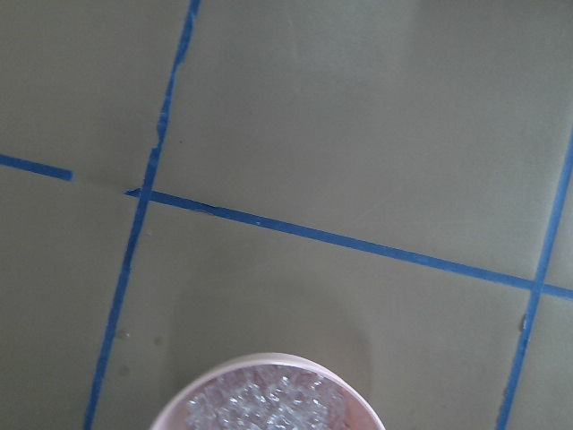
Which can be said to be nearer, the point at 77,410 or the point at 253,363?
the point at 253,363

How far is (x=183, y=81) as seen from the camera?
40.4cm

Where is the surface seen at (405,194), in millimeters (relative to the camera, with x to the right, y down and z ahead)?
(118, -19, 414)

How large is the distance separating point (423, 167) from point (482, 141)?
0.07 m

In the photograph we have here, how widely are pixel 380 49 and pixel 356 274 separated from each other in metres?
0.23

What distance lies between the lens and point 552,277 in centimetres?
42.2

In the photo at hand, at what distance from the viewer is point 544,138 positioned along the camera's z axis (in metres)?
0.42

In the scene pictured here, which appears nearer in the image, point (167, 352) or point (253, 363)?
point (253, 363)

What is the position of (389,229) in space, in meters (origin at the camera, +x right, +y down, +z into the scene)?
(0.102, 0.016, 0.414)

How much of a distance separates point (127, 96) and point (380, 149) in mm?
254

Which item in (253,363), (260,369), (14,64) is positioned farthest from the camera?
(14,64)

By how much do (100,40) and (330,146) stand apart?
24.6 cm

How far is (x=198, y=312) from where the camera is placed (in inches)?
16.08

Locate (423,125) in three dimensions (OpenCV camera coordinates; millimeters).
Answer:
(135, -88, 414)

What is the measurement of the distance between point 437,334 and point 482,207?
0.14 meters

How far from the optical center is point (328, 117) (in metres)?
0.41

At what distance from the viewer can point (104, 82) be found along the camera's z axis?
1.317 feet

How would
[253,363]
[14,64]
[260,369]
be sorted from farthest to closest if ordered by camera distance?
[14,64] > [260,369] > [253,363]

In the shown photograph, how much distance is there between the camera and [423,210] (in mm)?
415

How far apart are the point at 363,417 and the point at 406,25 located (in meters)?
0.37

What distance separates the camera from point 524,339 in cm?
42.2

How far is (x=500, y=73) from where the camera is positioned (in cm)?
41.6

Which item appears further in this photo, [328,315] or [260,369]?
[328,315]
